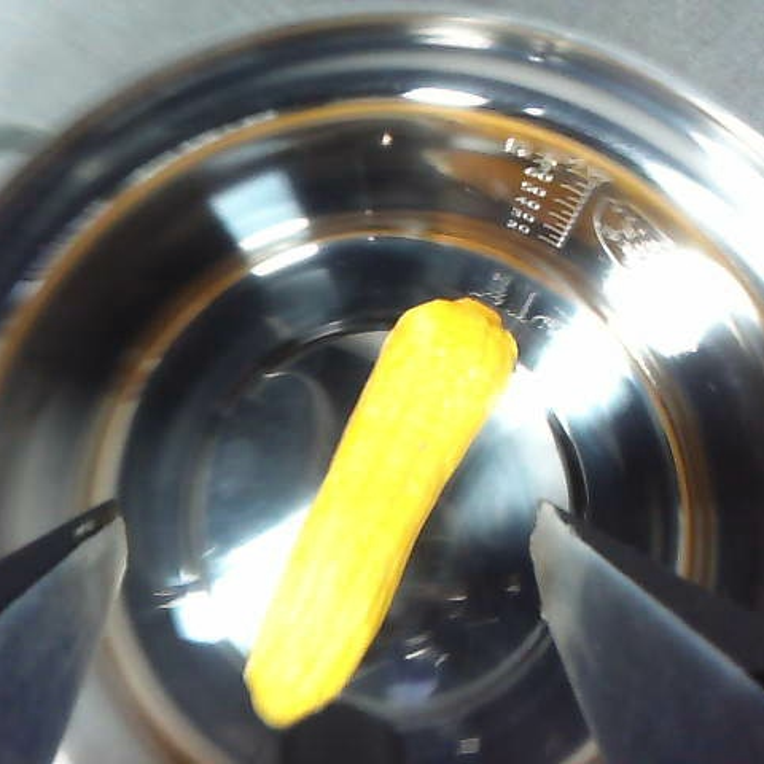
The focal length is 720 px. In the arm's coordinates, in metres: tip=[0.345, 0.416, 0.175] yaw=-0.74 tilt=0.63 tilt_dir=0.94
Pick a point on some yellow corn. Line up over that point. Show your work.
Yellow corn: pixel (384, 502)
Spot straight below the gripper: (346, 534)
Error right in the picture ≈ 0.011 m
Error up in the picture ≈ 0.009 m
Picture right, in the arm's axes = (cos(yaw), sin(yaw)) = (cos(-0.74), sin(-0.74)) = (0.738, -0.674)
Picture up, in the arm's axes = (-sin(yaw), cos(yaw)) = (0.674, 0.738)
Move = error right × picture right + error up × picture up = 0.011 × (0.738, -0.674) + 0.009 × (0.674, 0.738) = (0.014, -0.001) m
New position = tip + move = (0.345, 0.416) + (0.014, -0.001) = (0.359, 0.415) m
Length of the move = √(0.014² + (-0.001)²) = 0.014 m
Lined up already (within 0.02 m)? 0.014 < 0.02, so yes
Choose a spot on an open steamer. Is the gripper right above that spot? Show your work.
Open steamer: pixel (0, 400)
Spot straight below the gripper: (346, 534)
Error right in the picture ≈ -0.089 m
Error up in the picture ≈ 0.032 m
Picture right, in the arm's axes = (cos(yaw), sin(yaw)) = (cos(-0.74), sin(-0.74)) = (0.738, -0.674)
Picture up, in the arm's axes = (-sin(yaw), cos(yaw)) = (0.674, 0.738)
Move = error right × picture right + error up × picture up = -0.089 × (0.738, -0.674) + 0.032 × (0.674, 0.738) = (-0.044, 0.084) m
New position = tip + move = (0.345, 0.416) + (-0.044, 0.084) = (0.301, 0.500) m
Length of the move = √((-0.044)² + 0.084²) = 0.095 m
Lined up (within 0.02 m)? 0.095 ≥ 0.02, so no
